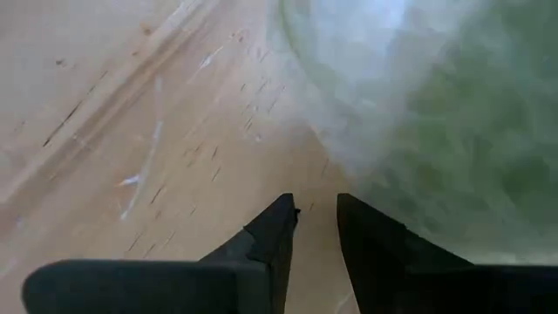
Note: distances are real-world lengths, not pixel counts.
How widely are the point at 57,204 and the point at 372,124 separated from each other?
0.409 ft

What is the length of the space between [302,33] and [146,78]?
7.3 centimetres

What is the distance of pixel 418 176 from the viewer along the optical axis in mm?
115

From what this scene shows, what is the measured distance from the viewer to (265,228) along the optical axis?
7.7 cm

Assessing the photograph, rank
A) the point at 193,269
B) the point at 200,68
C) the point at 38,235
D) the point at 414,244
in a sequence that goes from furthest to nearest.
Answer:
the point at 200,68
the point at 38,235
the point at 414,244
the point at 193,269

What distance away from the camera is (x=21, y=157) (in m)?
0.106

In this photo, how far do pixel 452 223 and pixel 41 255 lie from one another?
153 mm

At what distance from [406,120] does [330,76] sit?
37 mm

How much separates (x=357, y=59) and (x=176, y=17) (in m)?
0.090

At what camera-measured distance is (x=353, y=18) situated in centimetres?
12.3

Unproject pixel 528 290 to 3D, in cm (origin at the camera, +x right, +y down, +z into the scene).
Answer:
(3.0, 1.6, 3.4)

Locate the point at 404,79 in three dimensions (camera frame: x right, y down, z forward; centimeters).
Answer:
(5.3, -3.4, 12.1)

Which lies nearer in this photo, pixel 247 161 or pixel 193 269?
pixel 193 269

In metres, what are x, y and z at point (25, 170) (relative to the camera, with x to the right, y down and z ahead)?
(-0.096, 0.004, 0.104)

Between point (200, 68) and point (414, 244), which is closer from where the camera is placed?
point (414, 244)

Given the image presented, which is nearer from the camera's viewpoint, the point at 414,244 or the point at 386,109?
the point at 414,244

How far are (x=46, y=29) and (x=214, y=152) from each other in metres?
0.095

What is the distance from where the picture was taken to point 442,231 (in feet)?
0.377

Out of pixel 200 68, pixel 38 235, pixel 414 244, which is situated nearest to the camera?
pixel 414 244

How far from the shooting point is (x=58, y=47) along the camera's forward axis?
0.124 metres

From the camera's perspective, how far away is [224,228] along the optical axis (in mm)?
108

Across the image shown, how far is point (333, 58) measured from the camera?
122 millimetres

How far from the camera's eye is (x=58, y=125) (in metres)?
0.113
